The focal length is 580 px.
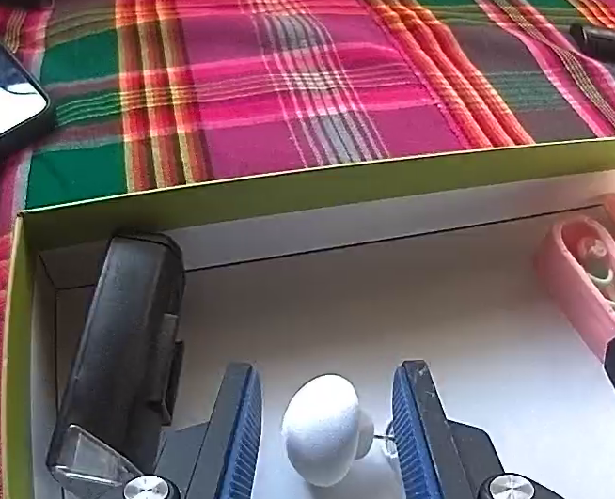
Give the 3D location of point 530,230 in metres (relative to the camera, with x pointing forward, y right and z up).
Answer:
(0.190, 0.077, 0.006)

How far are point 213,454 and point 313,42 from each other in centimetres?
20.5

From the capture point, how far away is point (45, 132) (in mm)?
205

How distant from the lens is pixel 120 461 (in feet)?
0.366

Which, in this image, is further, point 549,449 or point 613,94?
point 613,94

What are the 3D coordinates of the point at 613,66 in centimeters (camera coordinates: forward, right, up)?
(27.0, 16.5, 9.8)

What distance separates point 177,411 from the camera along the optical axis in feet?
0.473

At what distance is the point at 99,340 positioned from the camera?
125mm

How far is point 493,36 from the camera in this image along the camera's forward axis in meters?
0.268

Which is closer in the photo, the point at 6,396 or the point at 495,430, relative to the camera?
the point at 6,396

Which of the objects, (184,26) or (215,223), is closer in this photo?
(215,223)

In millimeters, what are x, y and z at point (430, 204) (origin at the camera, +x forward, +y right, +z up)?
(175, 38, 14)

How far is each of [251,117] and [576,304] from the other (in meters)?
0.135

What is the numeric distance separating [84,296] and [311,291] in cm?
6.8

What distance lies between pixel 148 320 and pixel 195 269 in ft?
0.132

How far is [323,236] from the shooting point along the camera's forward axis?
17.4 cm

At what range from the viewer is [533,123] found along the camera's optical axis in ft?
0.762

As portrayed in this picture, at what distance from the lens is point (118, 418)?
11.6cm

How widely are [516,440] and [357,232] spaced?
77 mm

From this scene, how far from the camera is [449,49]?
0.860 ft

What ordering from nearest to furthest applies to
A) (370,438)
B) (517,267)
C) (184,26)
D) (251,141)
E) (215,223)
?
(370,438) → (215,223) → (517,267) → (251,141) → (184,26)

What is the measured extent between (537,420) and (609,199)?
9.0 cm

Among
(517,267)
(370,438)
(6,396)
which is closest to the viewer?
(6,396)
